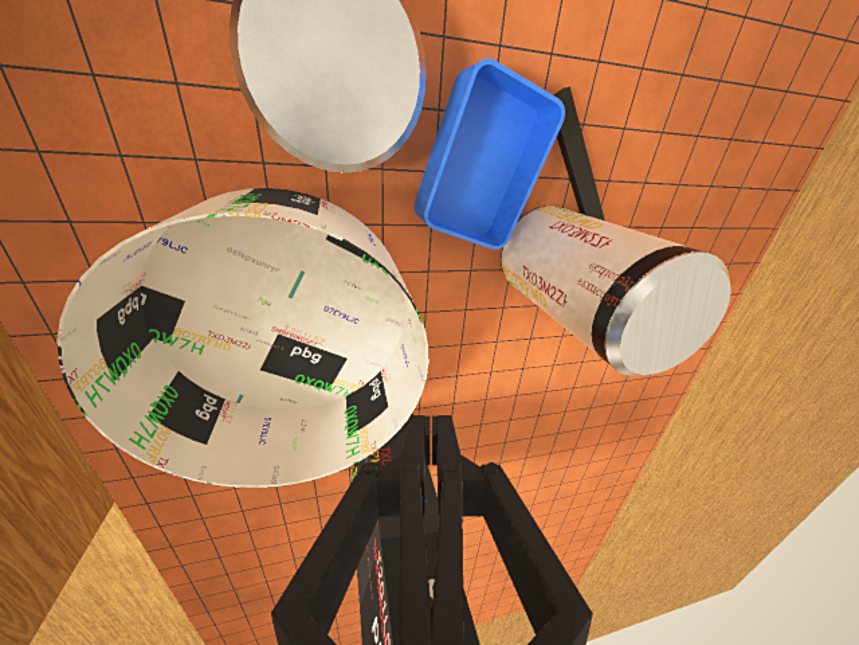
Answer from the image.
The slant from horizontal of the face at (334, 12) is 0 degrees.
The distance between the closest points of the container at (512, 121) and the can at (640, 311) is 0.011 m.
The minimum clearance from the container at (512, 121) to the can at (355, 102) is 0.019 m.
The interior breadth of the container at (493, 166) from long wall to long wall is 0.056 m.
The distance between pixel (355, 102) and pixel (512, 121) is 0.103 m.
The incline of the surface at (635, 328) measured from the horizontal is 0 degrees.
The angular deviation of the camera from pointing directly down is 32 degrees.
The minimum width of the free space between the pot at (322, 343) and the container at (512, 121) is 0.030 m.
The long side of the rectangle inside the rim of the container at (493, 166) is 0.083 m.
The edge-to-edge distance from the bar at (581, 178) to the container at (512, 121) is 0.007 m.
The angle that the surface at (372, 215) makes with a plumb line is 90 degrees.
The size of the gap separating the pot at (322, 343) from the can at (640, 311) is 0.076 m.
